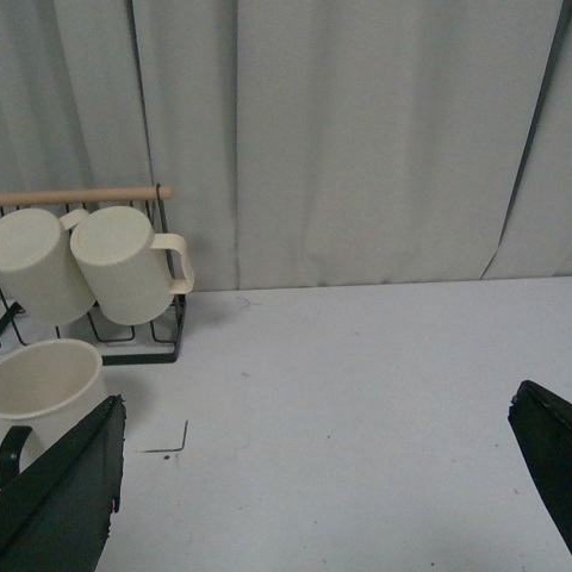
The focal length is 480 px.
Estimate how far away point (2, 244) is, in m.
0.425
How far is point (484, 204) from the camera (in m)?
0.591
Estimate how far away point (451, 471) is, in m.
0.395
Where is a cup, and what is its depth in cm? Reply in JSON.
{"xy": [118, 249], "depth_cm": 42.5}
